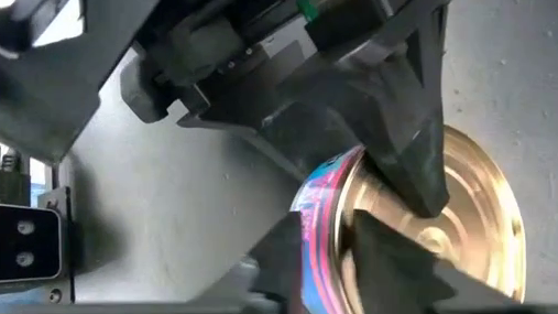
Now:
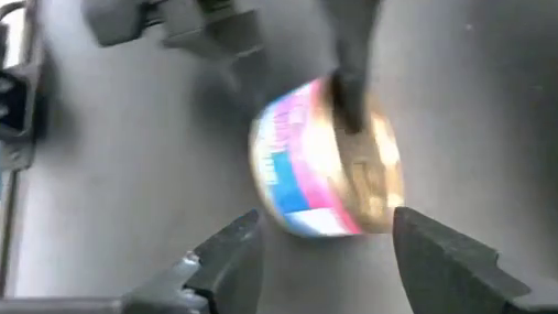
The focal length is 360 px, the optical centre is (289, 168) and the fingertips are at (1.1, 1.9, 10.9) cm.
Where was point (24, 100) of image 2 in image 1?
[56, 235]
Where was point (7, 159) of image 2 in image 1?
[49, 304]
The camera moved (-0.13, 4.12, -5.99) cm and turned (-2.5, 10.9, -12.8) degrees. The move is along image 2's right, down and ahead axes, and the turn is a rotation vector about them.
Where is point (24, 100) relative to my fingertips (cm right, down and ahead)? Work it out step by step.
Same point in image 1: (56, 235)
Lens distortion: small
Without the rotation = (56, 235) rotated by (2.5, -10.9, 12.8) degrees = (-64, 159)
Shift in x = -64 − 24 = -88 px
Pixels from centre = -64 − 289 = -353 px
Depth = (focal length × move right − pixels from centre × move ahead) / shift = (360 × (-0.13) − (-353) × (-5.99)) / (-88) = (-46.8 − 2114.47) / (-88) = -2161.27 / (-88) = 24.6 cm
Right of the camera ≈ -18.4 cm
Down from the camera ≈ -4.6 cm
From the fingertips = (right, down, depth) − fingertips = (-18.4, -4.6, 24.6) − (1.1, 1.9, 10.9) = (-19.5, -6.5, 13.7) cm
Would closing now pinch that exact spot? no
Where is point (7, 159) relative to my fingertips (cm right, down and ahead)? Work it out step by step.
Same point in image 1: (49, 304)
Lens distortion: small
Without the rotation = (49, 304) rotated by (2.5, -10.9, 12.8) degrees = (-90, 235)
Shift in x = -90 − 7 = -97 px
Pixels from centre = -90 − 289 = -379 px
Depth = (focal length × move right − pixels from centre × move ahead) / shift = (360 × (-0.13) − (-379) × (-5.99)) / (-97) = (-46.8 − 2270.21) / (-97) = -2317.01 / (-97) = 23.9 cm
Right of the camera ≈ -19.0 cm
Down from the camera ≈ -0.6 cm
From the fingertips = (right, down, depth) − fingertips = (-19.0, -0.6, 23.9) − (1.1, 1.9, 10.9) = (-20.1, -2.5, 13.0) cm
Would closing now pinch that exact spot? no
